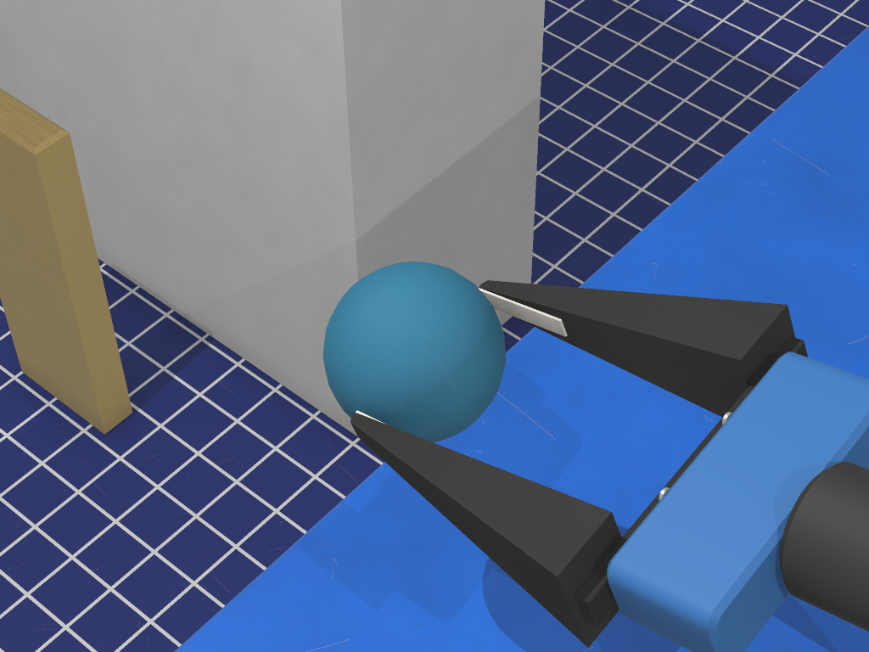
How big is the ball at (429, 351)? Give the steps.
Physical size ≈ 6.5 cm
Endpoints: (329, 322), (502, 373)
Size in the image = √((502 − 329)² + (373 − 322)²) = 180 px
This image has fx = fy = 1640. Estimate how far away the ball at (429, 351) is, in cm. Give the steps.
Depth = focal length × physical size / size in the image = 1640 × 6.5 / 180 = 59.2 cm
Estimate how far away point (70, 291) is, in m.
1.519
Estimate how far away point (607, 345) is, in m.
0.571
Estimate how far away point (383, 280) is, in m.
0.581
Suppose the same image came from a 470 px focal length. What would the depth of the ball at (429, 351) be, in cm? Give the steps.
Depth = focal length × physical size / size in the image = 470 × 6.5 / 180 = 17.0 cm
